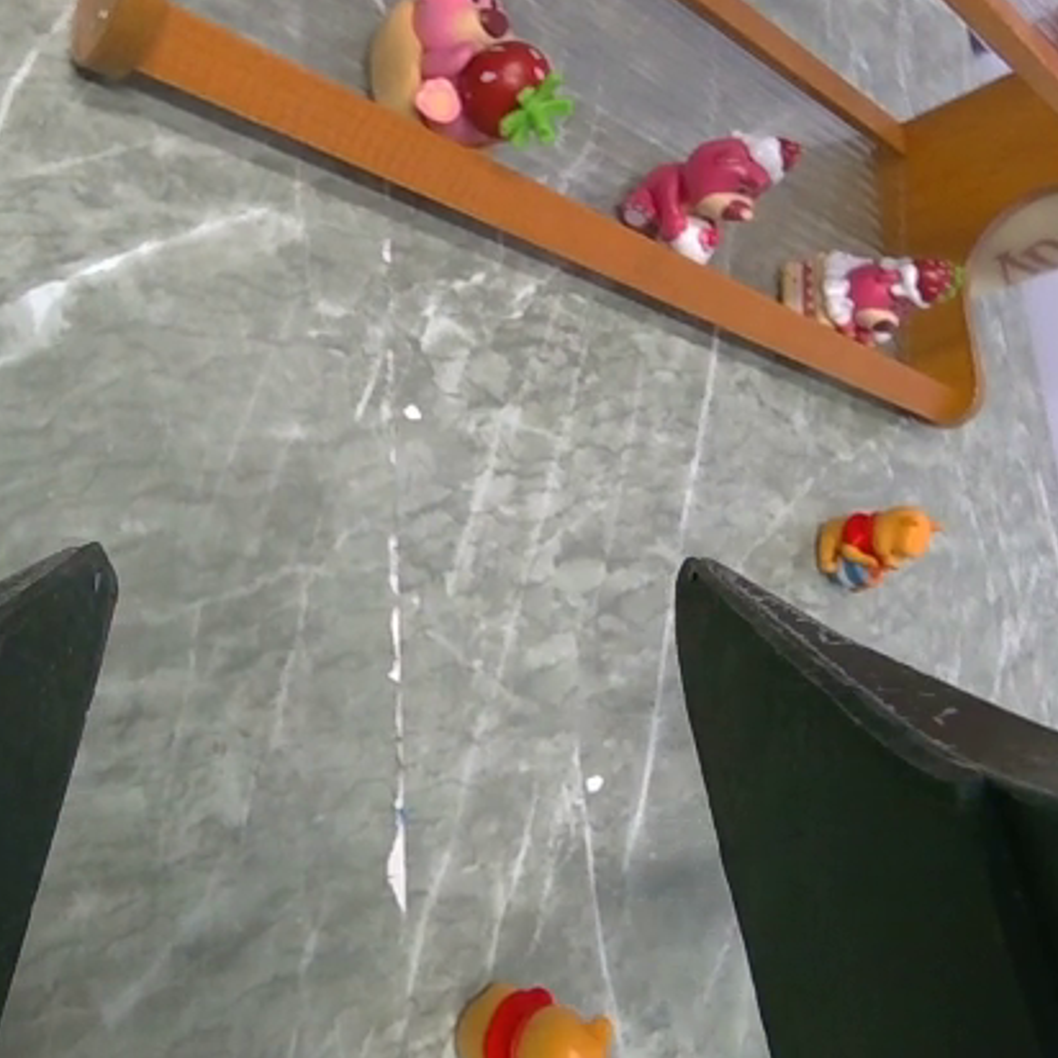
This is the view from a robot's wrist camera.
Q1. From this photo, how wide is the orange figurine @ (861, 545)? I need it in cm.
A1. About 2.9 cm across.

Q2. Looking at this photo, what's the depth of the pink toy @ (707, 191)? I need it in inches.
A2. Its depth is about 15.9 in.

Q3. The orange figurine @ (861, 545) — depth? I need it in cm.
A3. About 45.7 cm from the camera.

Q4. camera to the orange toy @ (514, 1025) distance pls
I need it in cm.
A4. I'd estimate 27.6 cm.

